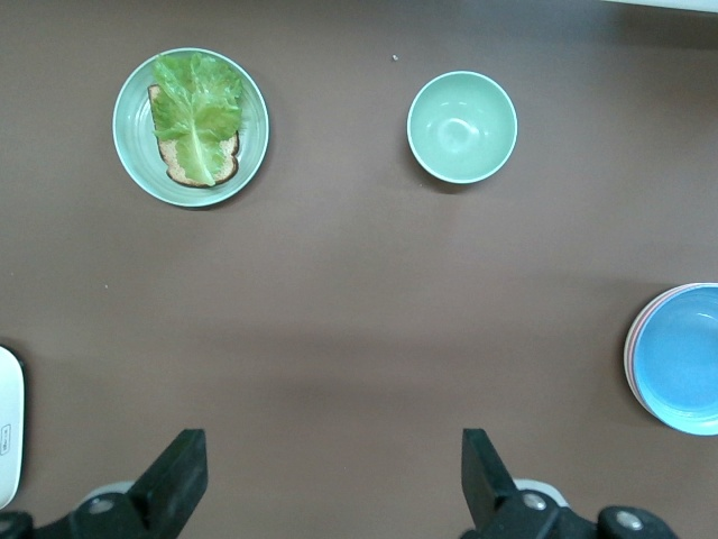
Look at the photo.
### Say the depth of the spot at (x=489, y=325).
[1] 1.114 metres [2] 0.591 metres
2

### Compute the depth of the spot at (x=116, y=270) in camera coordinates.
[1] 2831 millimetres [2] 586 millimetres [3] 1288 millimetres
2

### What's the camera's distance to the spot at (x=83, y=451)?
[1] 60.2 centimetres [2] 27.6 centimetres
1

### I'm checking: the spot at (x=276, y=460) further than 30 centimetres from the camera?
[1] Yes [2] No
1

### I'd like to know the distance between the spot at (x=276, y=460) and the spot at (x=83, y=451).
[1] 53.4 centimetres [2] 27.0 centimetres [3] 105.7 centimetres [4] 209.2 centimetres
2

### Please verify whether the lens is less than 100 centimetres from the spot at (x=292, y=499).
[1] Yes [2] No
1

